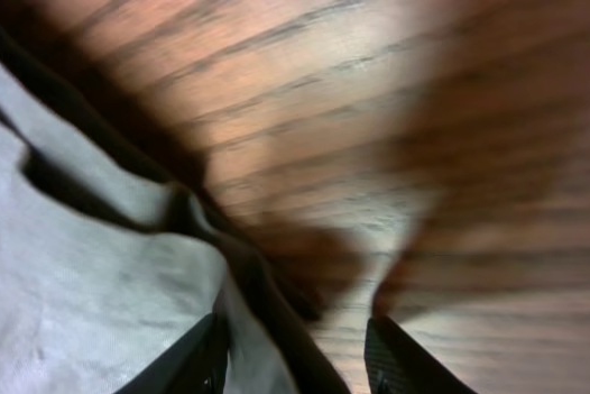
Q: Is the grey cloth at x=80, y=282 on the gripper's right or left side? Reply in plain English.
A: I'm going with left.
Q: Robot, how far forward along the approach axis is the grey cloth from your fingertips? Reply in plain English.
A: The grey cloth: 3 centimeters.
